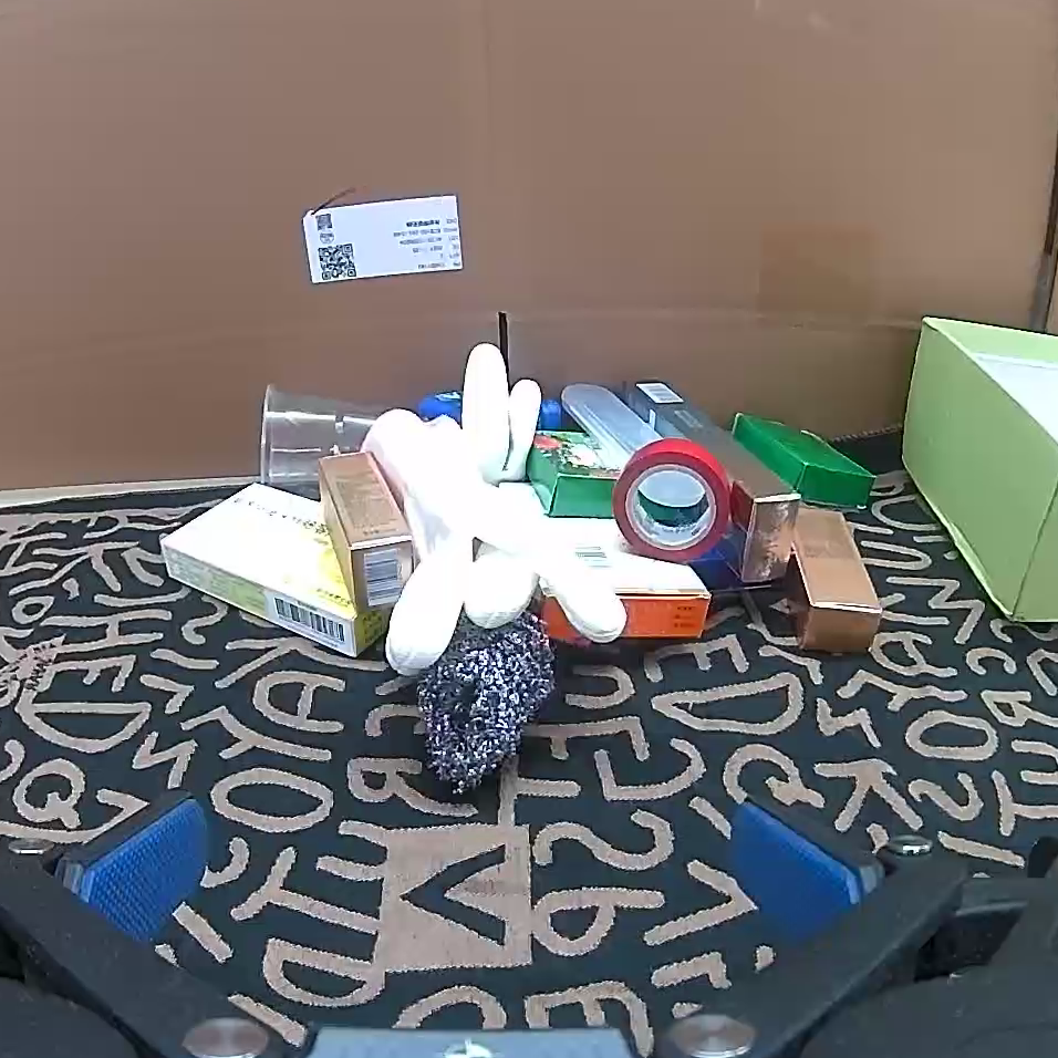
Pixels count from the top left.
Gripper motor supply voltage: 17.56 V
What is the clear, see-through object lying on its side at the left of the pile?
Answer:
Cup
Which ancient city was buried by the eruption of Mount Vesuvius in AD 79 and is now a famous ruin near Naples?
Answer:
Pompeii
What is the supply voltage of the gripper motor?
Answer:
17.56 V
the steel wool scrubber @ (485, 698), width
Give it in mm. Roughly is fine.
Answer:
37 mm
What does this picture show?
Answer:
A robot gripper faces a pile of small boxes, a roll of tape, a clear cup and a white balloon-like object on a dark mat covered in letters, with a cardboard wall behind.
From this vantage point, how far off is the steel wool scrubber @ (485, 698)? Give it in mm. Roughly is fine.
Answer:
259 mm
